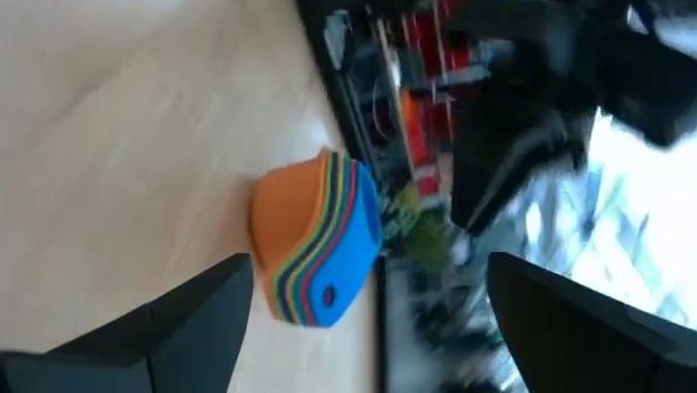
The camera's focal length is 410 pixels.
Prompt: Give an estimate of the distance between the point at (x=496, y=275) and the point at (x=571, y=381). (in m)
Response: 0.031 meters

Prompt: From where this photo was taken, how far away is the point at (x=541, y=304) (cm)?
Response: 8.4 centimeters

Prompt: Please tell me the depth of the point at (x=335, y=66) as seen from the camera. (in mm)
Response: 485 millimeters

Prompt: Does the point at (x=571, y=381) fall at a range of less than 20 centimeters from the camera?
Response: yep

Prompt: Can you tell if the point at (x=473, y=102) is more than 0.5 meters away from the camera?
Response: nope

